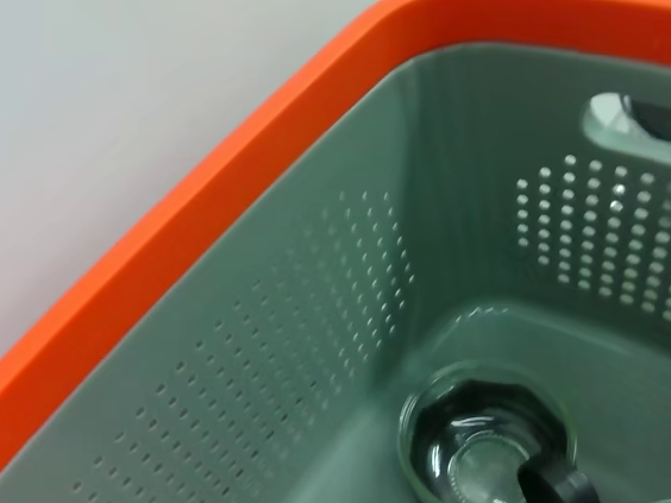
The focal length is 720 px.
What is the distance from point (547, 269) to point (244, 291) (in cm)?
16.3

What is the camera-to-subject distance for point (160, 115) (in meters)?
0.253

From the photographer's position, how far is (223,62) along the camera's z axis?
26.7cm

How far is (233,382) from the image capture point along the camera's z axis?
0.930ft

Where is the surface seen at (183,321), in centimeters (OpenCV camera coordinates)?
(-5.2, 2.4, 24.7)

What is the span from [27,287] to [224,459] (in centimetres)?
11.0

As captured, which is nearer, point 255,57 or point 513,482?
point 255,57

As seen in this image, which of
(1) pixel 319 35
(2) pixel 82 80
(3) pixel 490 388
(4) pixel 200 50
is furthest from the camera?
(3) pixel 490 388

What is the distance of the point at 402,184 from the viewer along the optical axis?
31.5 centimetres

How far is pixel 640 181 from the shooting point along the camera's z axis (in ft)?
0.937

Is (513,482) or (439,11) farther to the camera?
(513,482)

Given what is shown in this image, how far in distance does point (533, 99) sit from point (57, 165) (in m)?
0.174

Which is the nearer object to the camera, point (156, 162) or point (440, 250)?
point (156, 162)

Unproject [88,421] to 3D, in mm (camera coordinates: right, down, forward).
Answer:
(-78, 54, 232)

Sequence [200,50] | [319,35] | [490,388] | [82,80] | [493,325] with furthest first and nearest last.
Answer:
[493,325] > [490,388] > [319,35] > [200,50] > [82,80]

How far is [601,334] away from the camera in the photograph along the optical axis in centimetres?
36.6

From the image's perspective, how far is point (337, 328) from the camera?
1.066 feet

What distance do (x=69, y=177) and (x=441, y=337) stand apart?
8.75 inches

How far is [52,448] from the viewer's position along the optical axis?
225 millimetres

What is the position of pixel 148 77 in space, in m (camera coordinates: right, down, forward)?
(-0.062, -0.058, 0.244)

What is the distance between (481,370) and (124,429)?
0.168 m

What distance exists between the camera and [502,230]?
1.131ft

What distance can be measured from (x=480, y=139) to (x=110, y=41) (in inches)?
6.00
